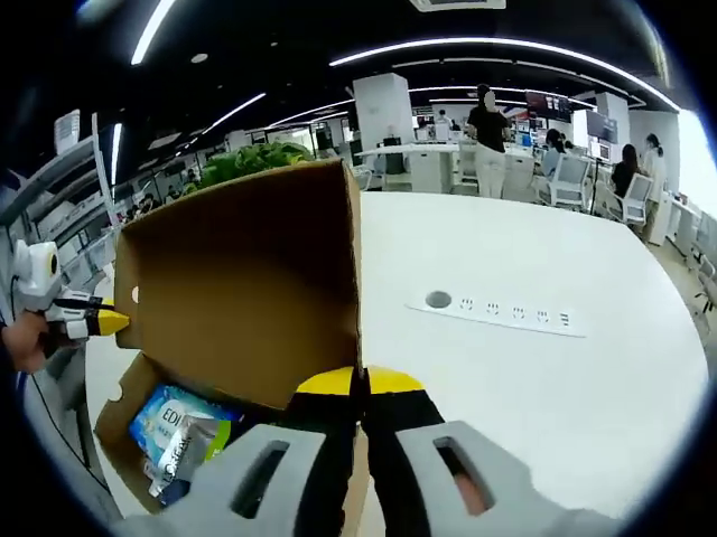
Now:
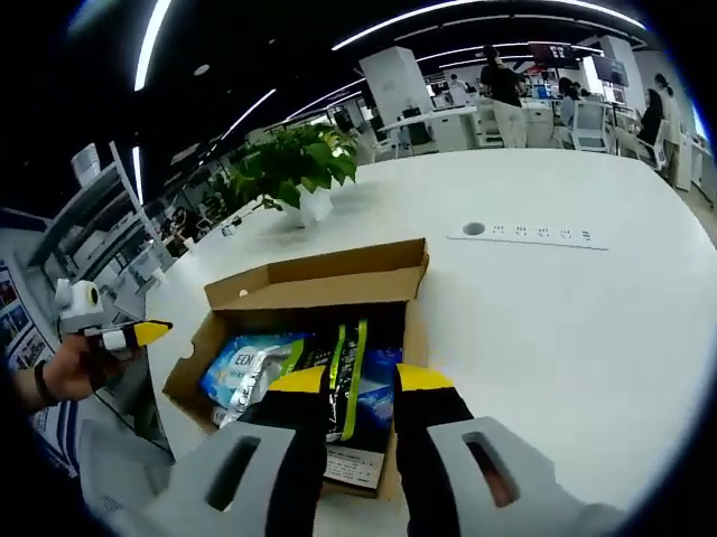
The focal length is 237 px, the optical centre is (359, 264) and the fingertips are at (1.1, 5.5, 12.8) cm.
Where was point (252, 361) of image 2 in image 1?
[179, 423]
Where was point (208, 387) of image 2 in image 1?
[138, 435]
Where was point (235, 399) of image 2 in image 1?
[163, 463]
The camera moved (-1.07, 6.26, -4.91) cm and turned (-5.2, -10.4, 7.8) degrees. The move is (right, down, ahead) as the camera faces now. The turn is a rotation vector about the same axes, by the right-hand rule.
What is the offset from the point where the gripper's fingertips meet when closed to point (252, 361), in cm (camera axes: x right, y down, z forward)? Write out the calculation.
In image 1: (179, 423)
Lens distortion: too large to triangulate
Depth by eye ≈ 25.0 cm
Right of the camera ≈ -13.1 cm
Down from the camera ≈ 11.9 cm
From the fingertips = (right, down, depth) − fingertips = (-13.1, 11.9, 25.0) − (1.1, 5.5, 12.8) = (-14.2, 6.4, 12.2) cm
Between the fingers? no
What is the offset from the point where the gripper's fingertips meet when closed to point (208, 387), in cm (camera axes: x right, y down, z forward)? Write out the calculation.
In image 1: (138, 435)
Lens distortion: too large to triangulate
Depth by eye ≈ 23.6 cm
Right of the camera ≈ -20.1 cm
Down from the camera ≈ 16.5 cm
From the fingertips = (right, down, depth) − fingertips = (-20.1, 16.5, 23.6) − (1.1, 5.5, 12.8) = (-21.2, 11.0, 10.8) cm
Between the fingers? no
